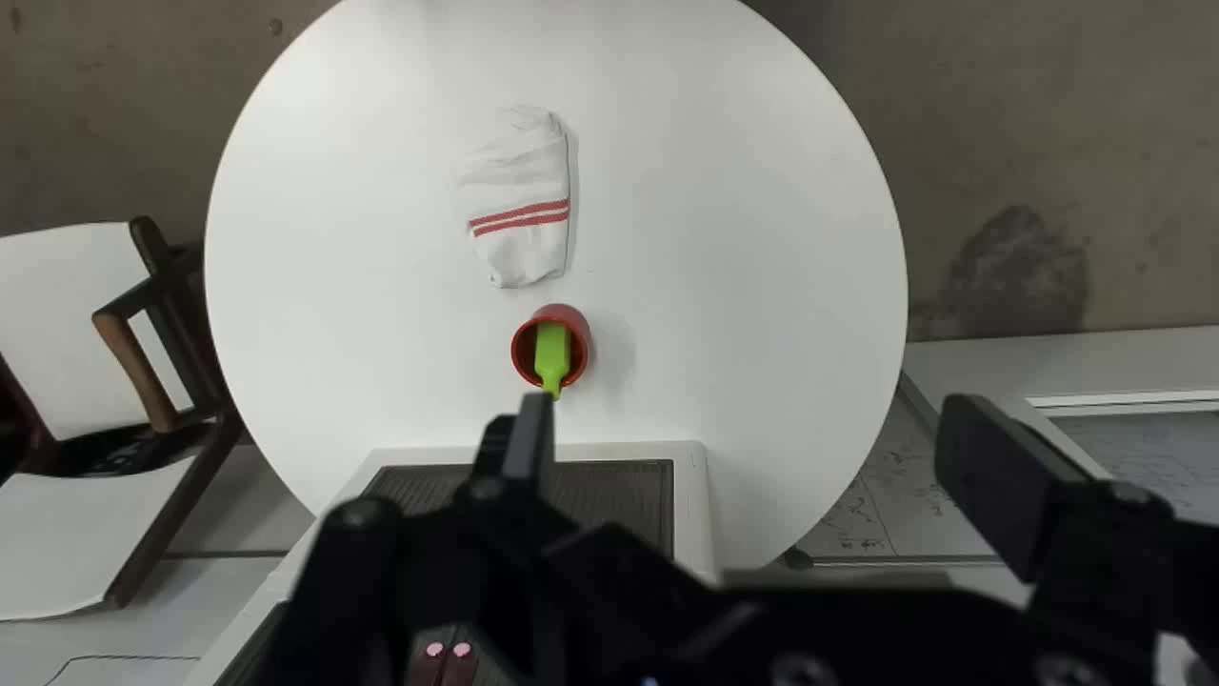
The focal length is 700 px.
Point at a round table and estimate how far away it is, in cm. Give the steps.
Pixel: (733, 239)
Edge pixels: (207, 288), (906, 288)
Size in the image = 906 - 207 = 699 px
Real size: about 88.9 cm
Distance from the camera = focal length * real size / size in the image = 700 * 88.9 / 699 = 89.0 cm
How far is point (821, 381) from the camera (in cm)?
87.5
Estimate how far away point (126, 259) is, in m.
1.41
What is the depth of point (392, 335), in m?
0.92
